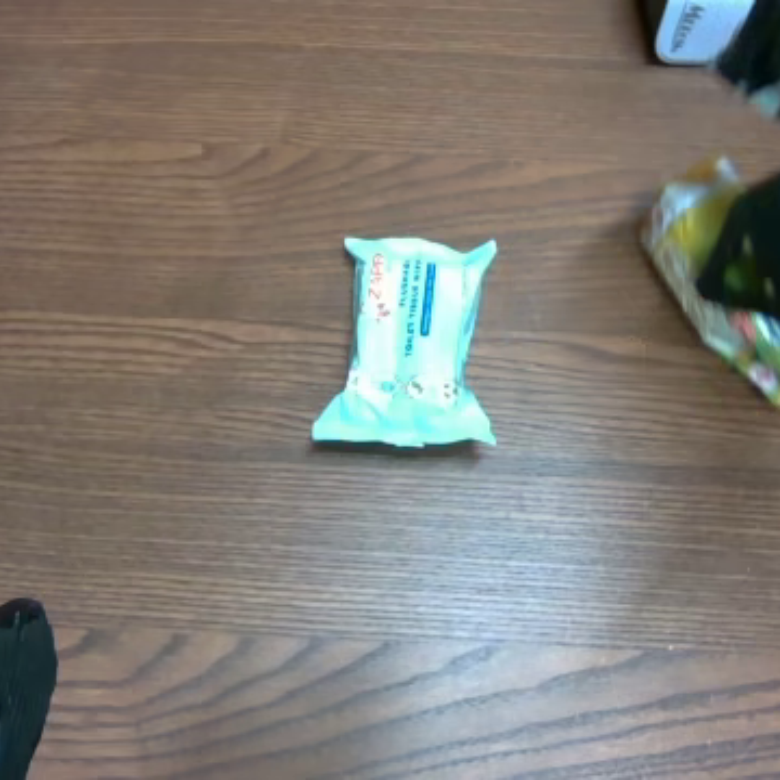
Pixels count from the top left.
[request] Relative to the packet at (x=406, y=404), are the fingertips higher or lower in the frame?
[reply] lower
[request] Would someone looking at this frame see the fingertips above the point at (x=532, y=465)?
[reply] no
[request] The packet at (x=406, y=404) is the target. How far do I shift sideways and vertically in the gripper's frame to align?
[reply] left: 0.3 centimetres, then down: 8.3 centimetres
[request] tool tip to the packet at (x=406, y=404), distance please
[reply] approx. 24.6 centimetres
